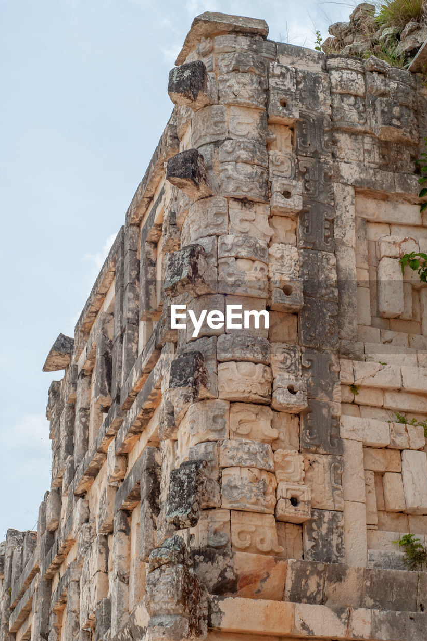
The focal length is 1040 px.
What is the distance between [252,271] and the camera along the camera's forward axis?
8.23 metres

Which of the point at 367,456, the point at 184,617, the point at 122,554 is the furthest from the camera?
the point at 122,554

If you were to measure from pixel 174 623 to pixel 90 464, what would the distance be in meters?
5.09

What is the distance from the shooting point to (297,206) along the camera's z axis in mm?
8567

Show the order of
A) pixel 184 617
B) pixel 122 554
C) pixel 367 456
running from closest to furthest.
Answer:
pixel 184 617 → pixel 367 456 → pixel 122 554

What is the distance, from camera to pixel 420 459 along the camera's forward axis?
319 inches

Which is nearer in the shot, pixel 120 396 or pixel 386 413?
pixel 386 413

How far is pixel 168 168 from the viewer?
835 centimetres

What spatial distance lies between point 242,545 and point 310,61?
176 inches

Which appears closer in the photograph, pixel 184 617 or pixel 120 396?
pixel 184 617

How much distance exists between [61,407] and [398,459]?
8.12 meters

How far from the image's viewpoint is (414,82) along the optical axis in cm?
957

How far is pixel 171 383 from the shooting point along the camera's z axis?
25.8 ft

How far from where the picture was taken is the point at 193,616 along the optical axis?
683 centimetres

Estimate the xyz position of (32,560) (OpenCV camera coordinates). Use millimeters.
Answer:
(-2639, 3493, 15199)

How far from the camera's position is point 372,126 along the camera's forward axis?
918 centimetres

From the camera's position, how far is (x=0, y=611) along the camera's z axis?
18094mm

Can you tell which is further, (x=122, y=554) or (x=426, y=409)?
(x=122, y=554)

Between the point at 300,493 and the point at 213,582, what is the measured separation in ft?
3.12

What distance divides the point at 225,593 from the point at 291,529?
752 mm

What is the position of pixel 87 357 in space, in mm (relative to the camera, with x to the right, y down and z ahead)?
(-1599, 477, 13243)

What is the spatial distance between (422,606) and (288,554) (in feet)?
3.36

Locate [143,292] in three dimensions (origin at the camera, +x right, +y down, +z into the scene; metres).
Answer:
(-0.71, -0.29, 10.69)
